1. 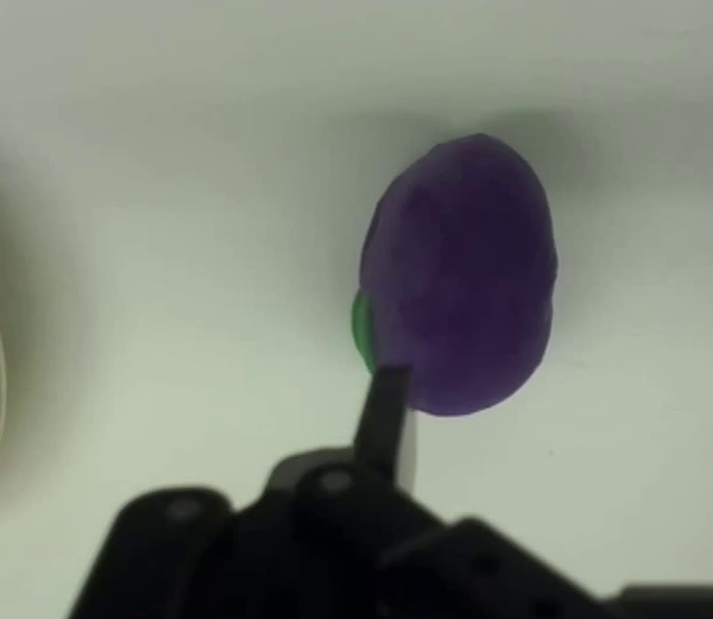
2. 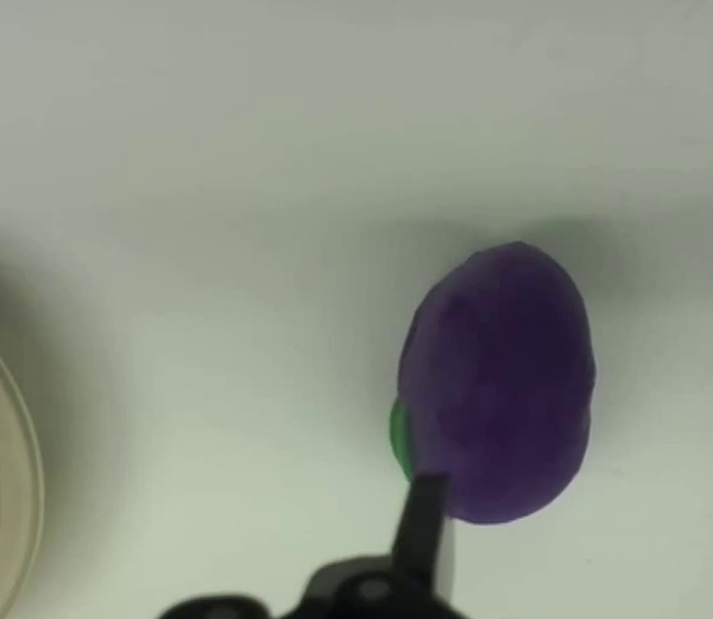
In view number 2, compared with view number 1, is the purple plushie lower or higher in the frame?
lower
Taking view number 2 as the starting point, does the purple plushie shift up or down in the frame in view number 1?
up
